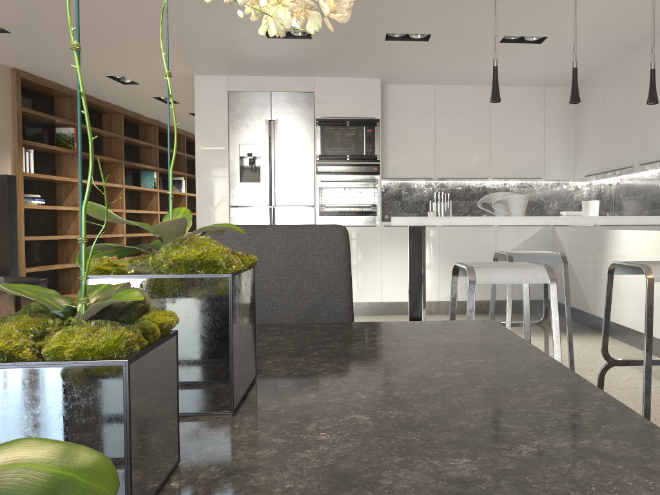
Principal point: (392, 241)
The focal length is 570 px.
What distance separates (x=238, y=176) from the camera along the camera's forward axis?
19.2ft

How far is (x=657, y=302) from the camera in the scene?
4.01m

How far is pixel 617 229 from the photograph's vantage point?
15.2 feet

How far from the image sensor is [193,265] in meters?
0.59

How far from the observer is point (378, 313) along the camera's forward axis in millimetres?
6028

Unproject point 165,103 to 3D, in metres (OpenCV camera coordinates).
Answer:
(-2.84, -1.73, 7.11)

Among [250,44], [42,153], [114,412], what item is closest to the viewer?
[114,412]

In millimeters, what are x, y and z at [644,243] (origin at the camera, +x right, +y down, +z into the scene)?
(1864, 11, 4186)

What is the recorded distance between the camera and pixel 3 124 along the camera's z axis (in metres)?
5.38

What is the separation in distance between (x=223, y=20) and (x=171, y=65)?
1.45 m

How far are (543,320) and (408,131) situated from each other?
322 centimetres

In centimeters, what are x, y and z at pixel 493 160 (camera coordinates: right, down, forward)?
(112, -90, 629)

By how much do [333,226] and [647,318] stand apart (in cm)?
140

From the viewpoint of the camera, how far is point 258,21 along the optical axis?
427cm

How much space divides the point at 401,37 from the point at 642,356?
3141 mm

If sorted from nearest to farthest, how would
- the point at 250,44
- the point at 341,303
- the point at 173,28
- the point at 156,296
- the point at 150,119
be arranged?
the point at 156,296
the point at 341,303
the point at 173,28
the point at 250,44
the point at 150,119

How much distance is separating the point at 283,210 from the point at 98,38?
2.23 meters

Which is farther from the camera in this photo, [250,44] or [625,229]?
[250,44]

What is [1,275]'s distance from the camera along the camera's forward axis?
11.0ft

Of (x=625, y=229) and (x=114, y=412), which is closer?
(x=114, y=412)

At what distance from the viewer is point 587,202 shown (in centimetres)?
609

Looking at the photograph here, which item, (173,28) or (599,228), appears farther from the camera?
(599,228)

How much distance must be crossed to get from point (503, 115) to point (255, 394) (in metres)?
5.99
